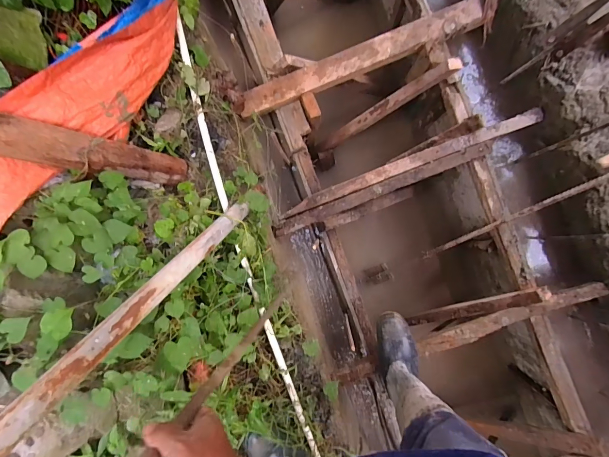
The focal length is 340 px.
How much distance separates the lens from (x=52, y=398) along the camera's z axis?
1.594ft

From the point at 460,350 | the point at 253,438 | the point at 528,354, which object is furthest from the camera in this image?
the point at 460,350

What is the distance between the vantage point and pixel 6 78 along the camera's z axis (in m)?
0.753

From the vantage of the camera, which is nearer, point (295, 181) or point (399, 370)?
point (399, 370)

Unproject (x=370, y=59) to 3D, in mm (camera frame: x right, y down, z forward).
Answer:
(214, -541, 1121)

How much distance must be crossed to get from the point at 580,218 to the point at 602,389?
643 millimetres

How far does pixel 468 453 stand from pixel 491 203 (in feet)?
3.323

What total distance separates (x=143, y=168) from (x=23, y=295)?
0.415 metres

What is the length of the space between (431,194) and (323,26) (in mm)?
914

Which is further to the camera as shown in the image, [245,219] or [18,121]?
[245,219]

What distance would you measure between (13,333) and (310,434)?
77.6 centimetres

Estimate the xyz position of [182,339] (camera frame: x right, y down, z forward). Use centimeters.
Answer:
(-27.0, 24.5, 73.5)

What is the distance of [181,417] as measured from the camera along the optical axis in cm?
39.3

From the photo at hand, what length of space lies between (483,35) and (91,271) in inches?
52.08

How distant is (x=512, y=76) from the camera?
1.086m

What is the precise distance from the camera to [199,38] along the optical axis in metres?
1.099

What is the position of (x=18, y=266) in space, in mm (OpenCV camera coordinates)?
(-562, 76, 659)

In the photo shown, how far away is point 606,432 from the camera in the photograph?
1.212 m

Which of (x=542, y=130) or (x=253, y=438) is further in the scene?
(x=542, y=130)

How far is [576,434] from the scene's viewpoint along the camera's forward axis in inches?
42.85

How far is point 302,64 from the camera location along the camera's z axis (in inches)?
45.18

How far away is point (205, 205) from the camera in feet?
3.179

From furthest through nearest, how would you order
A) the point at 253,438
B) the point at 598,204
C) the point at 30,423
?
1. the point at 598,204
2. the point at 253,438
3. the point at 30,423
